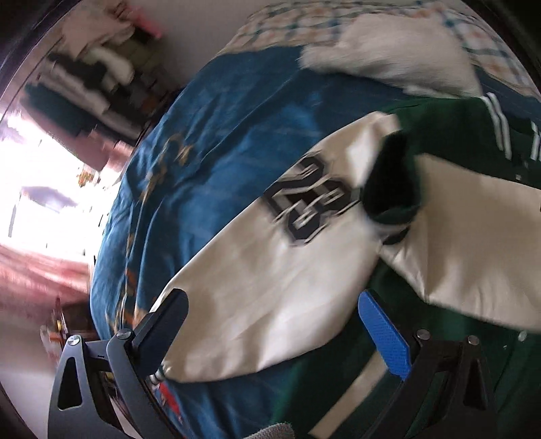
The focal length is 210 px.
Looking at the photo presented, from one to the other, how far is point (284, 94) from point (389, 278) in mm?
331

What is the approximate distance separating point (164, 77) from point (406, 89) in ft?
5.677

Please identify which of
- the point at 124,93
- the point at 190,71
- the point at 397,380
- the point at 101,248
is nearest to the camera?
the point at 397,380

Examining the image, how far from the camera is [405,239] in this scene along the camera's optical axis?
163mm

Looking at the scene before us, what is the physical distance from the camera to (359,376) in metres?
0.152

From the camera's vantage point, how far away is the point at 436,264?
0.152m

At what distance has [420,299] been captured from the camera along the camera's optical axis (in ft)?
0.511

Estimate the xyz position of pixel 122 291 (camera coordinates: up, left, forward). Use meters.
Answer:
(-0.116, 0.283, 0.298)

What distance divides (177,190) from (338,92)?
0.329 m

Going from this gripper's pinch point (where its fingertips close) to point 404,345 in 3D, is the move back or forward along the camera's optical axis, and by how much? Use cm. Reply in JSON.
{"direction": "back", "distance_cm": 7.2}

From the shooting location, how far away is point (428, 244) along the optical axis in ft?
0.523

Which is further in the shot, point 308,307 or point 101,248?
point 101,248

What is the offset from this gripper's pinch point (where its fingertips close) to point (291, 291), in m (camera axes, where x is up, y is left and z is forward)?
(-0.027, -0.019, 0.072)

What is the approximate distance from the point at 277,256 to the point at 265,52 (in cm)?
51.5

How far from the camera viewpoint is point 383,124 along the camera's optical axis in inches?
7.85

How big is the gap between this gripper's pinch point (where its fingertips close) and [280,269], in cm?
8.9

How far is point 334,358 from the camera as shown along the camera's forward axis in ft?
0.540

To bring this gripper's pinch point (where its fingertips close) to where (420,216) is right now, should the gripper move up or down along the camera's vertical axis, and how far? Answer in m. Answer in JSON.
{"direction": "up", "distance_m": 0.048}

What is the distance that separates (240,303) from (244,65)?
1.726 ft

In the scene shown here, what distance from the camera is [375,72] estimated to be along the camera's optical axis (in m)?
0.235

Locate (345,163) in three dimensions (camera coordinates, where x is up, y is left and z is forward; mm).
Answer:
(78, -84, 224)

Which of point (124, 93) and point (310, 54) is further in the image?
point (124, 93)

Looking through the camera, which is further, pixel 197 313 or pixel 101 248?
pixel 101 248

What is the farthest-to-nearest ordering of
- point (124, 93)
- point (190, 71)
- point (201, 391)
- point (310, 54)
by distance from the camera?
1. point (190, 71)
2. point (124, 93)
3. point (310, 54)
4. point (201, 391)

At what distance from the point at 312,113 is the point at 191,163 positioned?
22.7cm

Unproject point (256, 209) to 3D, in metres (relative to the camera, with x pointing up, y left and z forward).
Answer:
(0.026, 0.021, 0.259)

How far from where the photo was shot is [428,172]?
0.552ft
